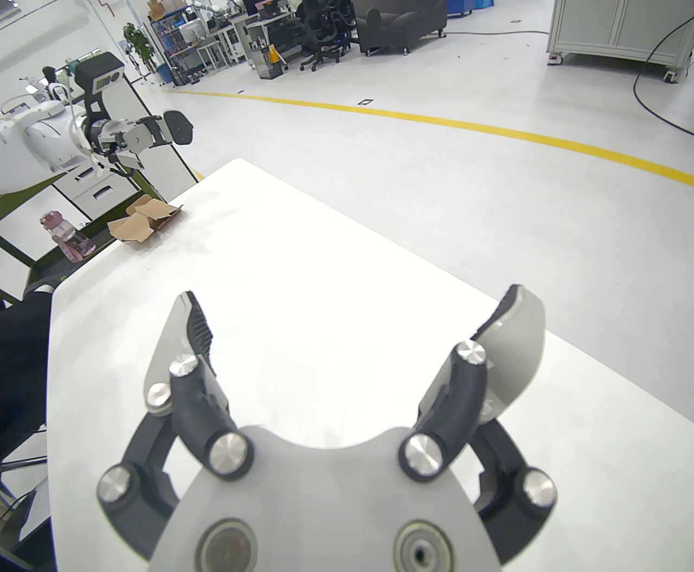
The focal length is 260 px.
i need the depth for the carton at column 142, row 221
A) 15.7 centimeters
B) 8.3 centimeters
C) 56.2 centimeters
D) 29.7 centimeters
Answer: C)
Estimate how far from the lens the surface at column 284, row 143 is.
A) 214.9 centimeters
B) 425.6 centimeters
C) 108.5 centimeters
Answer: A)
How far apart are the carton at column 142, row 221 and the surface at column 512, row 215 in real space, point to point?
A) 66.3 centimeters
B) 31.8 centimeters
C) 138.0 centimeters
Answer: C)
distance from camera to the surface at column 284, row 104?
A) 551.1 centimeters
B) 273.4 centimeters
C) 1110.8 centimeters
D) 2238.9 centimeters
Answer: B)
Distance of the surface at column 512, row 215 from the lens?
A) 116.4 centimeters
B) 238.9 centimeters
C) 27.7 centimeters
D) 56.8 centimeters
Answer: A)
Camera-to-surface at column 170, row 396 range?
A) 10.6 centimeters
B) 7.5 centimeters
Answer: B)
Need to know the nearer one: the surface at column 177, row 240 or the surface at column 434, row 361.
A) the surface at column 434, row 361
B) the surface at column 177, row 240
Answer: A)
